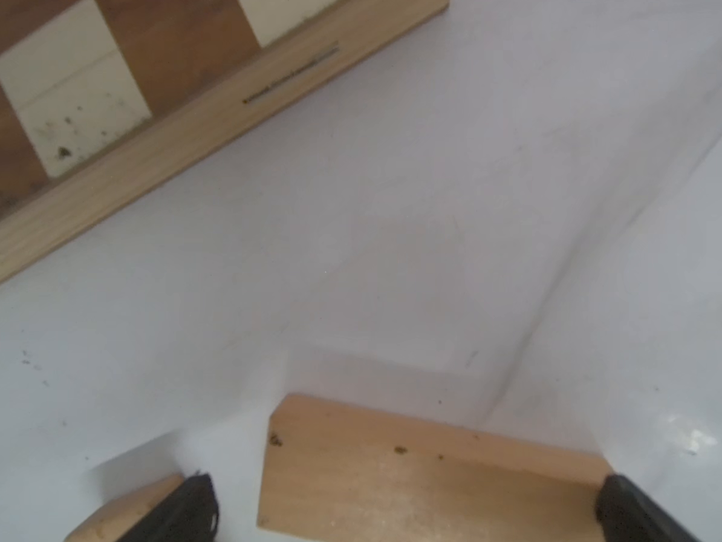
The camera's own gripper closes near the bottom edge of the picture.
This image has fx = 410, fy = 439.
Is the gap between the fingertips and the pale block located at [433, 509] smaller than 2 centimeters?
Yes
